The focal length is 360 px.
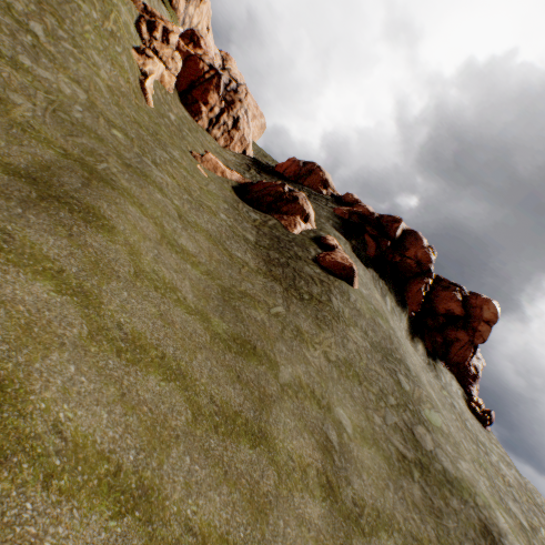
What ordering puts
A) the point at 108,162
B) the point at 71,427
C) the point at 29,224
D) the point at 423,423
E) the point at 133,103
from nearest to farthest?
the point at 71,427 → the point at 29,224 → the point at 108,162 → the point at 423,423 → the point at 133,103

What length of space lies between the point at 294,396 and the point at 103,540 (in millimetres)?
7947

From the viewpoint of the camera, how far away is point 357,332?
19.4m

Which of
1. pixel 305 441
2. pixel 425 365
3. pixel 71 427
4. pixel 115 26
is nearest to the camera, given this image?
pixel 71 427

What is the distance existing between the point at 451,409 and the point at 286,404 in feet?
72.2

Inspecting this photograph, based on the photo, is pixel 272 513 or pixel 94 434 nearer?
pixel 94 434

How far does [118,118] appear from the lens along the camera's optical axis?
61.1ft

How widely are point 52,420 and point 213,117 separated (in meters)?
34.8

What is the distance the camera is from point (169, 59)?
2921 cm

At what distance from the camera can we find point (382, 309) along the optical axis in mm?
24723

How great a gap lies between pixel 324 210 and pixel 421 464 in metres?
21.8

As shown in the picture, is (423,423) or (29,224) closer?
(29,224)

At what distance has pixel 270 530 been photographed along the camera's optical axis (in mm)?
7588

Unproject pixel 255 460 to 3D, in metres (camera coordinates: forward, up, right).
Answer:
(8.74, -4.85, -0.43)

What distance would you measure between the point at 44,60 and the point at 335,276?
17.6m

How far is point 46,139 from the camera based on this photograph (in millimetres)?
11939

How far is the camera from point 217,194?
2262 cm

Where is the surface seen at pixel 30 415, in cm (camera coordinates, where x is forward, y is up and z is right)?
(489, -212, -358)

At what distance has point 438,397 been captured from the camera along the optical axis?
26063mm

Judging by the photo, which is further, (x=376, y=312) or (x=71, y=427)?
(x=376, y=312)

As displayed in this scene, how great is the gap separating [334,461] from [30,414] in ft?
31.6

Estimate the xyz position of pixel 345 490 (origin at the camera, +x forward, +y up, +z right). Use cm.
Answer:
(1090, -697, 234)

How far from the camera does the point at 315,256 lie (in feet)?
74.6
